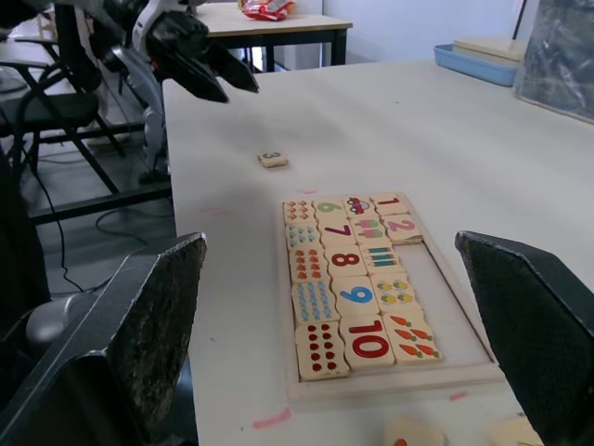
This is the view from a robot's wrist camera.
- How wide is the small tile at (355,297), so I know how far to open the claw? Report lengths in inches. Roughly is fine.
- About 1 in across.
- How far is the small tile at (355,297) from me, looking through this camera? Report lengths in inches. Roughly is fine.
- 10 in from the camera.
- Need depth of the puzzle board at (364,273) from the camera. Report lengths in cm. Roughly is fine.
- The depth is 27 cm.
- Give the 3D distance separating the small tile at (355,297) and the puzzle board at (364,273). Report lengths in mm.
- About 26 mm, straight-line.
